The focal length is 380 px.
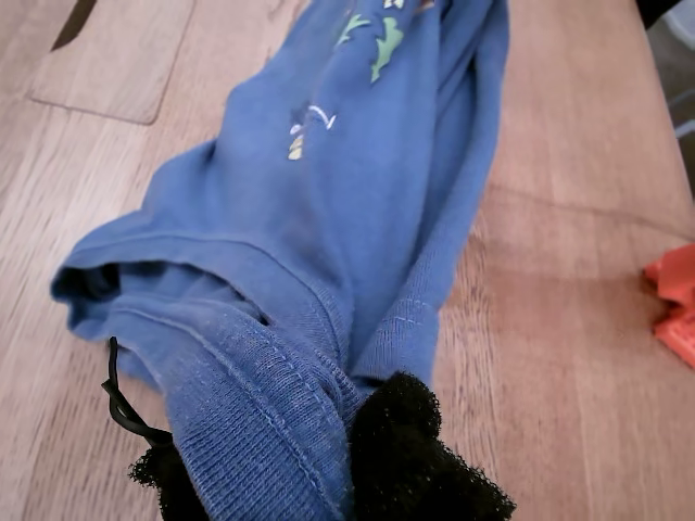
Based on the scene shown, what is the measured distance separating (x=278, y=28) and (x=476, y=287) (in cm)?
28.9

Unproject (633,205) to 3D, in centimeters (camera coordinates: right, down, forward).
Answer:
(28.7, -5.1, 37.3)

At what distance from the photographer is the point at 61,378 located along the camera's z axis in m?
0.219

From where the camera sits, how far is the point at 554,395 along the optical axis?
28.3cm

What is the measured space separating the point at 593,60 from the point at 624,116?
0.079 metres

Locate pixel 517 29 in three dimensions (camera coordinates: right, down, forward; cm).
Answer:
(19.3, -25.5, 42.2)

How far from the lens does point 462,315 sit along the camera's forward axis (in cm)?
28.7

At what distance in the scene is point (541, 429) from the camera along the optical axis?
27.2cm

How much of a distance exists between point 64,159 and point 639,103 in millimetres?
571

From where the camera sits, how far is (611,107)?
41.6cm

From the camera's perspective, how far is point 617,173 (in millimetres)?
383

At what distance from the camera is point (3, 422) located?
0.205 metres

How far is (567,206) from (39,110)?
43.6cm

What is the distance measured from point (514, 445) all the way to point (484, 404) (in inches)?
1.31

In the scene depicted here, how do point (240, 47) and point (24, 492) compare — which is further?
point (240, 47)

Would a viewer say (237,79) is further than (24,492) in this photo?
Yes

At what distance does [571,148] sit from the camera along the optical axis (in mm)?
378

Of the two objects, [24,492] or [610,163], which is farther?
[610,163]

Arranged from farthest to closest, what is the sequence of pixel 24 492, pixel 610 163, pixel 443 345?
1. pixel 610 163
2. pixel 443 345
3. pixel 24 492

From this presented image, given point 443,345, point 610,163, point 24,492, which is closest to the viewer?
point 24,492

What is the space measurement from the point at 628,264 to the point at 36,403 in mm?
462

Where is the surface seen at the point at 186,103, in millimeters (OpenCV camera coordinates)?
(-125, -120, 296)

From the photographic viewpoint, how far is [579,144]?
0.383m
